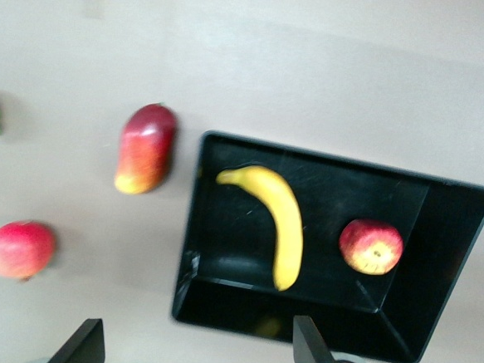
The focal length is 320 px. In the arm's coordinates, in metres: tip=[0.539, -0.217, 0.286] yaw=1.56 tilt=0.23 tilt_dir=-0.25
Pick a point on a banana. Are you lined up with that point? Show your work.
Banana: at (260, 182)
Spot straight below the gripper: (224, 184)
Error right in the image ≈ 0.047 m
Error up in the image ≈ 0.011 m
Image right, in the arm's axes = (cos(yaw), sin(yaw)) = (cos(1.56), sin(1.56)) = (0.011, 1.000)
Image up, in the arm's axes = (-sin(yaw), cos(yaw)) = (-1.000, 0.011)
Move = error right × image right + error up × image up = 0.047 × (0.011, 1.000) + 0.011 × (-1.000, 0.011) = (-0.010, 0.047) m
Goal = tip + move = (0.539, -0.217) + (-0.010, 0.047) = (0.529, -0.170) m
Length of the move = √((-0.010)² + 0.047²) = 0.048 m
Lined up (within 0.02 m)? 0.048 ≥ 0.02, so no
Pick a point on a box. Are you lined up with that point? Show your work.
Box: at (381, 317)
Spot straight below the gripper: (224, 184)
Error right in the image ≈ 0.234 m
Error up in the image ≈ -0.206 m
Image right, in the arm's axes = (cos(yaw), sin(yaw)) = (cos(1.56), sin(1.56)) = (0.011, 1.000)
Image up, in the arm's axes = (-sin(yaw), cos(yaw)) = (-1.000, 0.011)
Move = error right × image right + error up × image up = 0.234 × (0.011, 1.000) + (-0.206) × (-1.000, 0.011) = (0.209, 0.232) m
Goal = tip + move = (0.539, -0.217) + (0.209, 0.232) = (0.748, 0.015) m
Length of the move = √(0.209² + 0.232²) = 0.312 m
Lined up (within 0.02 m)? 0.312 ≥ 0.02, so no
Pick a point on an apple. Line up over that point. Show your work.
Apple: at (370, 244)
Spot straight below the gripper: (224, 184)
Error right in the image ≈ 0.182 m
Error up in the image ≈ -0.062 m
Image right, in the arm's axes = (cos(yaw), sin(yaw)) = (cos(1.56), sin(1.56)) = (0.011, 1.000)
Image up, in the arm's axes = (-sin(yaw), cos(yaw)) = (-1.000, 0.011)
Move = error right × image right + error up × image up = 0.182 × (0.011, 1.000) + (-0.062) × (-1.000, 0.011) = (0.064, 0.181) m
Goal = tip + move = (0.539, -0.217) + (0.064, 0.181) = (0.603, -0.036) m
Length of the move = √(0.064² + 0.181²) = 0.192 m
Lined up to begin with (within 0.02 m)? 0.192 ≥ 0.02, so no
